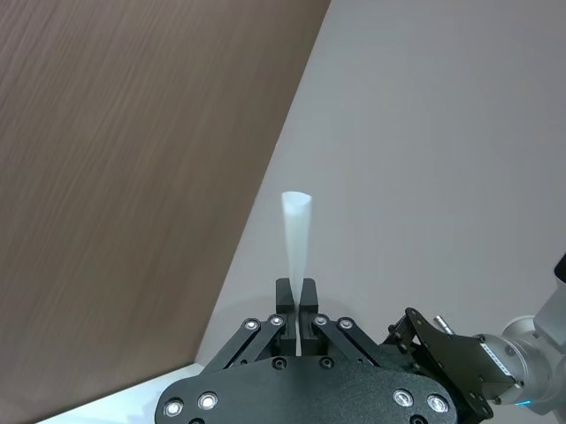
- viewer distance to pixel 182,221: 59.5 cm.
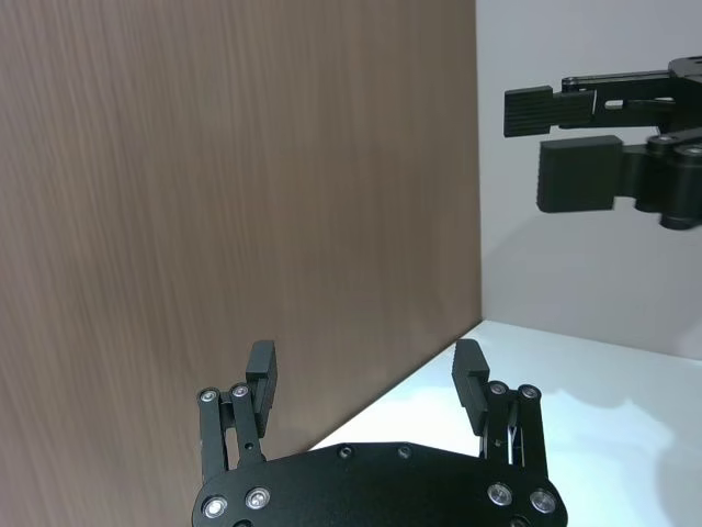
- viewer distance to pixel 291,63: 41.6 cm.
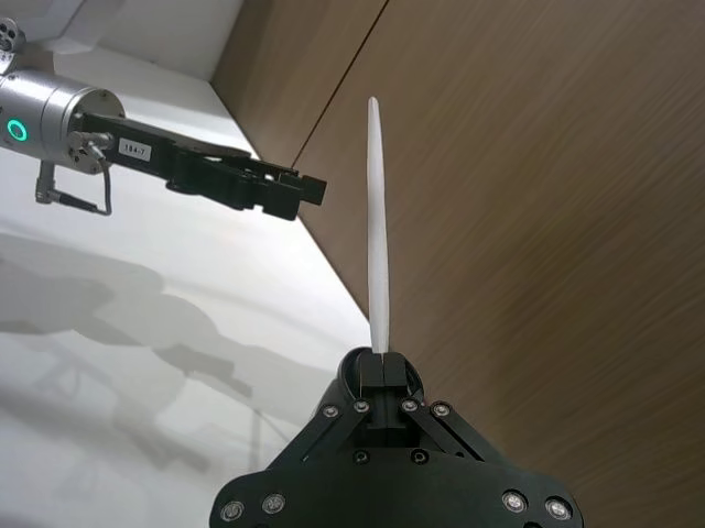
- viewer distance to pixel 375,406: 14.7 cm.
